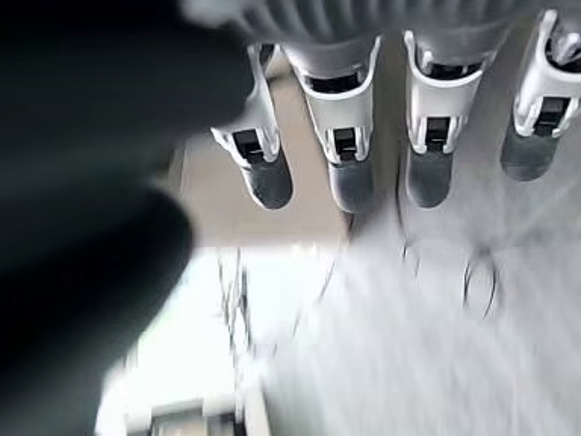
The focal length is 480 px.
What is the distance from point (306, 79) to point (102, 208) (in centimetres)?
5.8

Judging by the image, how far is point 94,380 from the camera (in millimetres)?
84

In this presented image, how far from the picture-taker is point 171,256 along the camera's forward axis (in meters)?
0.09

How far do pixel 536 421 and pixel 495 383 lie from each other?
0.09 metres

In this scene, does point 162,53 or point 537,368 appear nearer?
point 162,53

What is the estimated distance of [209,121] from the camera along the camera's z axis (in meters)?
0.07

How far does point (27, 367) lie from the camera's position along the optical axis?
7.9 centimetres

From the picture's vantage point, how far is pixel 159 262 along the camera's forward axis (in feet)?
0.26

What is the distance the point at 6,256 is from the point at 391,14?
2.25 inches

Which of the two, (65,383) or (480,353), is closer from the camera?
(65,383)

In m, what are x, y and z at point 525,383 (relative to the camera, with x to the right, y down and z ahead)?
(0.390, 0.274, 0.778)

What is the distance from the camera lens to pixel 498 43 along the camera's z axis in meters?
0.10

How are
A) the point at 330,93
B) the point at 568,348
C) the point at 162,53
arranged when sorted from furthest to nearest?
the point at 568,348
the point at 330,93
the point at 162,53

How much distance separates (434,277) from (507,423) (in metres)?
0.28

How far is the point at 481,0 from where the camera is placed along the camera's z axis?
6.2 cm

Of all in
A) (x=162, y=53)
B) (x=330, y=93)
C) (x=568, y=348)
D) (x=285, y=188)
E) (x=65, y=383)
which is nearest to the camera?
(x=162, y=53)

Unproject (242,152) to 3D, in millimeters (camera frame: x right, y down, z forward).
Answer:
(-16, -23, 167)

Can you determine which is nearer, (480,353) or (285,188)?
(285,188)

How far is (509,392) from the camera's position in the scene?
80.6 cm

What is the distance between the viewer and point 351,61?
0.323 feet

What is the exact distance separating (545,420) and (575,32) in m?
0.83

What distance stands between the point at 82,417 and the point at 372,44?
0.09 metres

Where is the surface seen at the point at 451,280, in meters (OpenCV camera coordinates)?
(0.316, 0.124, 0.921)
